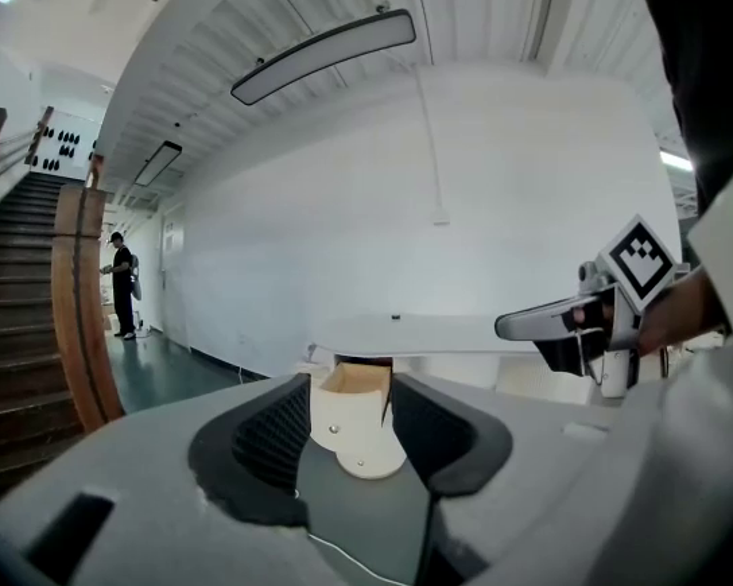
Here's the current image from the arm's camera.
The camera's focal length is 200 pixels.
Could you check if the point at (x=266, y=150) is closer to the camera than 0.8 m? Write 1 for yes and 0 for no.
0
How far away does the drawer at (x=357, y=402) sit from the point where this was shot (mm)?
552 mm
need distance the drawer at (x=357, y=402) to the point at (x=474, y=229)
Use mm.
1092 mm
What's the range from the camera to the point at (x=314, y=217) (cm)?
142.5 cm
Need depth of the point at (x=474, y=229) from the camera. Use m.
1.090 m
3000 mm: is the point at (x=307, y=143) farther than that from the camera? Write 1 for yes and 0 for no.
0
